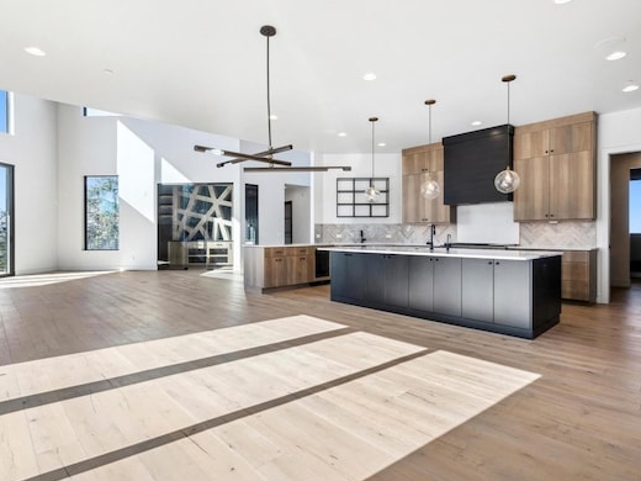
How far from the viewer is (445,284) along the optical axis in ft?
14.2

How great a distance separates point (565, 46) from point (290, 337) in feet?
13.6

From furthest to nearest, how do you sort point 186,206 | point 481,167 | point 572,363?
point 186,206 → point 481,167 → point 572,363

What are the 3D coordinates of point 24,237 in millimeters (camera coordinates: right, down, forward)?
(-7289, -85, 8940)

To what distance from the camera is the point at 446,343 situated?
3545 mm

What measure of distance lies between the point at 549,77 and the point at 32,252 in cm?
1147

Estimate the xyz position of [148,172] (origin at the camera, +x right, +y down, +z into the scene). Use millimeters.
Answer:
(-4797, -1923, 10057)

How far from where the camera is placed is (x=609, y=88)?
15.2ft

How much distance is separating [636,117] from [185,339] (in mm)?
7148

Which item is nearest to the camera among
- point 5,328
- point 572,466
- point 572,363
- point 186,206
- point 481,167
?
point 572,466

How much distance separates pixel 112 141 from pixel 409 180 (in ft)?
26.9

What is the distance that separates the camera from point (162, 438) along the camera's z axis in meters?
1.95

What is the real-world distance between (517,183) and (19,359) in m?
5.51

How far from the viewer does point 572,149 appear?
5.72m

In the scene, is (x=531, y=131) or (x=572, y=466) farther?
(x=531, y=131)

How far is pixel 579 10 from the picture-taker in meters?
3.00

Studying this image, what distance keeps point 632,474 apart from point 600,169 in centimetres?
565

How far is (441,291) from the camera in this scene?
4.37m

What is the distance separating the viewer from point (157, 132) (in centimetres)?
1006

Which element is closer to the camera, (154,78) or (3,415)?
(3,415)

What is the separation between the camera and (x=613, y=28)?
3.27m

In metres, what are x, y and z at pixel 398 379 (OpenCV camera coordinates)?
(0.59, 1.03, 2.68)

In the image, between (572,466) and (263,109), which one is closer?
(572,466)
